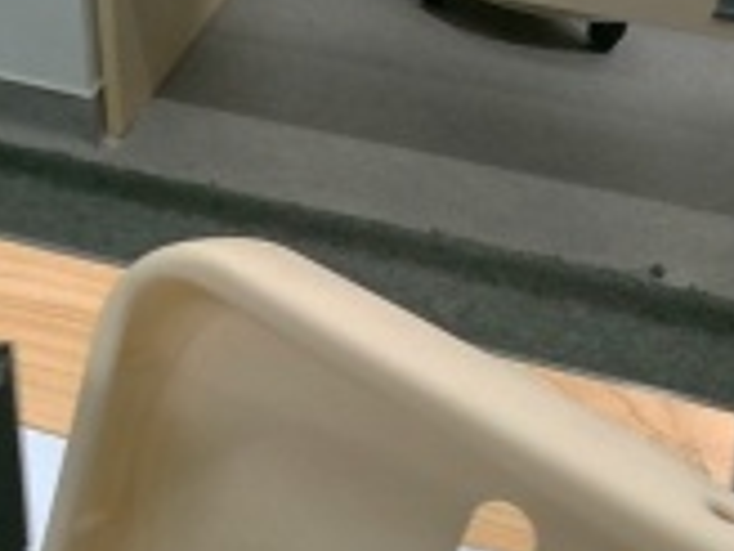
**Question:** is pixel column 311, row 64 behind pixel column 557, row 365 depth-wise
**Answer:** Yes

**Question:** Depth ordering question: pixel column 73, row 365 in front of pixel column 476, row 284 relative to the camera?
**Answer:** Yes

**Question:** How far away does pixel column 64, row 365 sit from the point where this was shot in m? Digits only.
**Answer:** 0.32

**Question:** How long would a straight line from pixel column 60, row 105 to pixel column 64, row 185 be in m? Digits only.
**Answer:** 0.14

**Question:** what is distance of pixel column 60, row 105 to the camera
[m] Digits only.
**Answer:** 1.48

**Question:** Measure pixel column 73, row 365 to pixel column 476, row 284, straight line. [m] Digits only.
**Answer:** 1.06

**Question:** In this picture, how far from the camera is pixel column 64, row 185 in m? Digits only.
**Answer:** 1.42

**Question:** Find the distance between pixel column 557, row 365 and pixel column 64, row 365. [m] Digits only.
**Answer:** 1.00

